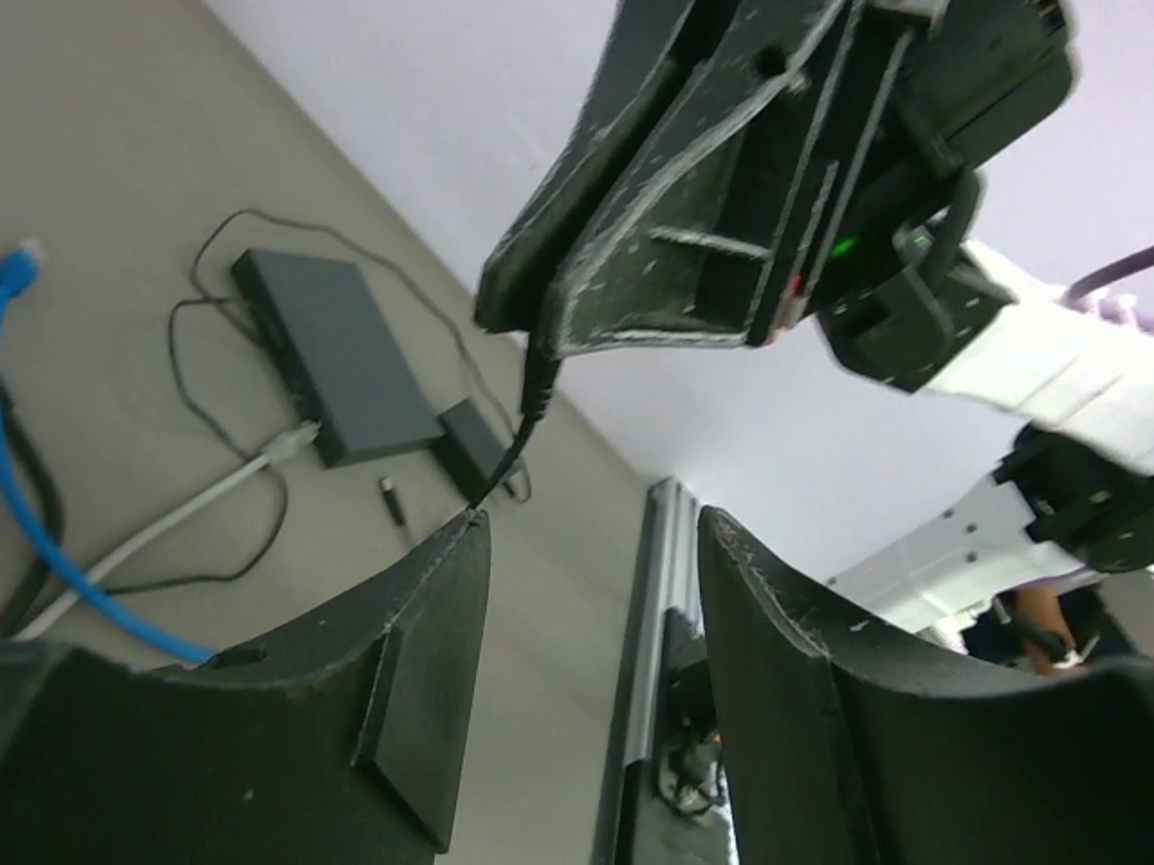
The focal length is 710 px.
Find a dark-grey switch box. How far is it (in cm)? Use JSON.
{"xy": [338, 359], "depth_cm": 48.7}
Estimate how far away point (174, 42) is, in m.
0.560
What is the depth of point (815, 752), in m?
0.067
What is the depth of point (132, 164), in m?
0.462
